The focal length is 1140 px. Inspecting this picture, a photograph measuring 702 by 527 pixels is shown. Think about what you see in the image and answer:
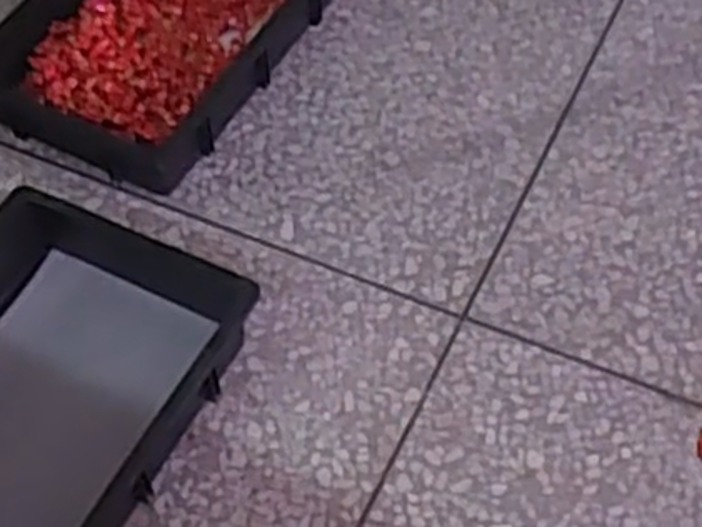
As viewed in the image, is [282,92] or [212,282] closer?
[212,282]

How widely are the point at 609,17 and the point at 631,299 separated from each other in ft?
1.297

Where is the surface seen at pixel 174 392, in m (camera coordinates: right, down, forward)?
(-0.184, 0.135, 1.182)

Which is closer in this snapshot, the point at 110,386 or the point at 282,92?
the point at 110,386

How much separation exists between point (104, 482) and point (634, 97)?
0.755 meters

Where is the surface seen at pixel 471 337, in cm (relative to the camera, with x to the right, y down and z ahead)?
(12.4, 7.7, 119.6)

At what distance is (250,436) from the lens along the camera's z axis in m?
1.140

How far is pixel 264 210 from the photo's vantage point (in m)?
1.306

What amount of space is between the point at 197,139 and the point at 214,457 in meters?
0.430

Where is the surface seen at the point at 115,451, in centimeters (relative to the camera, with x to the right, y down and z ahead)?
(-24.1, 19.3, 115.9)

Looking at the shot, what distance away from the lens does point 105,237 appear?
122.1 centimetres

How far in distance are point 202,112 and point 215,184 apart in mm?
110

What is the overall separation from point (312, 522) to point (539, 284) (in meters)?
0.359

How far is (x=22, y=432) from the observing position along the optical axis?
1.162 meters

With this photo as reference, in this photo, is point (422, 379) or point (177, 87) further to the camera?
point (177, 87)

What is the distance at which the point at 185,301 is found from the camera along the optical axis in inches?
47.39

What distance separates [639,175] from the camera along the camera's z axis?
1312 millimetres

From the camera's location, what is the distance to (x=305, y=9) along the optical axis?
1.409 m

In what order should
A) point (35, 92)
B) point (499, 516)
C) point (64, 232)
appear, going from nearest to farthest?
1. point (499, 516)
2. point (64, 232)
3. point (35, 92)

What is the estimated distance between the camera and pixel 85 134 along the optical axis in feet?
4.428

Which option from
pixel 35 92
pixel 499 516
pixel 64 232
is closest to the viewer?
pixel 499 516

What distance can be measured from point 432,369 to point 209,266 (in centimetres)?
25.7

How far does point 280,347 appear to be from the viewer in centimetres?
119.3
